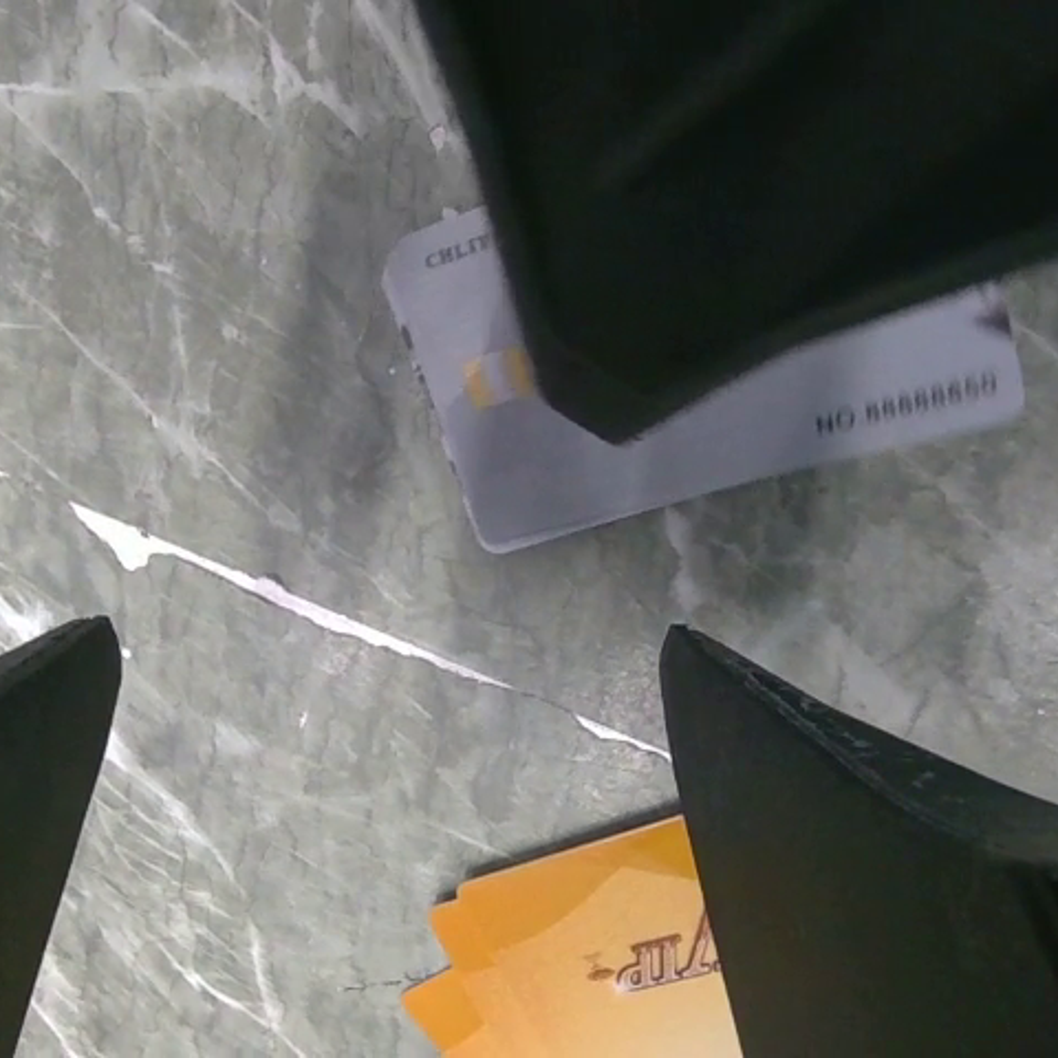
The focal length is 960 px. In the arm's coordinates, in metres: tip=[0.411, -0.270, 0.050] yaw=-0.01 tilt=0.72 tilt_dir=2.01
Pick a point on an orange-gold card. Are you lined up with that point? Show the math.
Orange-gold card: at (587, 915)
Going straight down, the gripper lands at: (456, 586)
Gap right in the image: about 0.029 m
Gap up in the image: about -0.064 m
Image right, in the arm's axes = (cos(yaw), sin(yaw)) = (cos(-0.01), sin(-0.01)) = (1.000, -0.010)
Image up, in the arm's axes = (-sin(yaw), cos(yaw)) = (0.010, 1.000)
Move = gap right * image right + gap up * image up = 0.029 * (1.000, -0.010) + (-0.064) * (0.010, 1.000) = (0.028, -0.064) m
Target = tip + move = (0.411, -0.270) + (0.028, -0.064) = (0.439, -0.334) m
Length of the move = sqrt(0.028^2 + (-0.064)^2) = 0.070 m
Lined up (within 0.02 m)? 0.070 >= 0.02, so no
